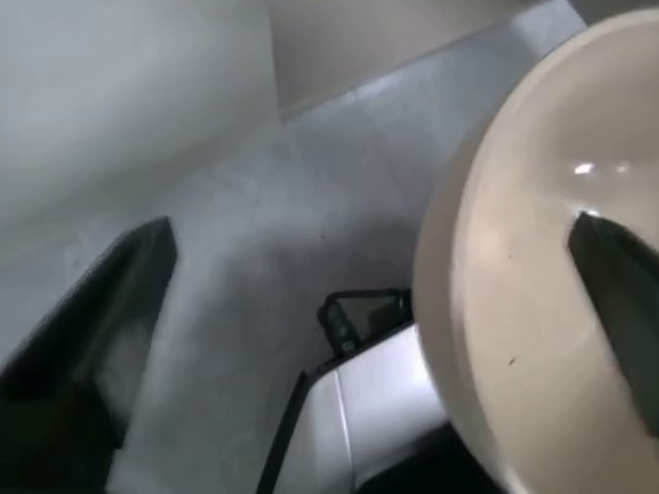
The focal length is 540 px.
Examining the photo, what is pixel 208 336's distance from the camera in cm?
67.7

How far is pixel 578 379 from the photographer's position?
16.9 centimetres

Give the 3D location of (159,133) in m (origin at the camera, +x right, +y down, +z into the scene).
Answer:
(-0.143, -0.096, 0.456)

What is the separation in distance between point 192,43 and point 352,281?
41.0cm

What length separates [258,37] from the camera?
37.8cm

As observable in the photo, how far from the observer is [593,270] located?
0.124 metres

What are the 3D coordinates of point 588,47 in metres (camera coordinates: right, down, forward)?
(0.066, -0.051, 0.136)

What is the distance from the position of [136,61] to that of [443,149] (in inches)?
18.85

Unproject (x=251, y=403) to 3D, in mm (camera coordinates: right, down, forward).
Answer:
(-98, 198, 676)

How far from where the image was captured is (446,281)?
0.423 ft

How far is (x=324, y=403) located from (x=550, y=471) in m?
0.310

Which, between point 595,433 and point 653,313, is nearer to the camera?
point 653,313

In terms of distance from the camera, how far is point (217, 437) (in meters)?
0.669

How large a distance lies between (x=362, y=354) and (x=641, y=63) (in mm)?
342

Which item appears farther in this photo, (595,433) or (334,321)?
(334,321)

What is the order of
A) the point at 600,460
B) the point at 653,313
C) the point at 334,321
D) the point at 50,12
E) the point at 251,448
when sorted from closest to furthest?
1. the point at 653,313
2. the point at 600,460
3. the point at 50,12
4. the point at 334,321
5. the point at 251,448

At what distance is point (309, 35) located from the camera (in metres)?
0.553

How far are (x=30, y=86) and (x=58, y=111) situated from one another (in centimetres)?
3.9

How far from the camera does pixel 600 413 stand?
16.6 centimetres

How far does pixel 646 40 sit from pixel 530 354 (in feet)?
0.310

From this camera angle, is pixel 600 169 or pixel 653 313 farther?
pixel 600 169

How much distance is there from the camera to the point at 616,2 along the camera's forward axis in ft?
1.855

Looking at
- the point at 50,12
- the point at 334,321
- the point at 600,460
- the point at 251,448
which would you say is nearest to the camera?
the point at 600,460
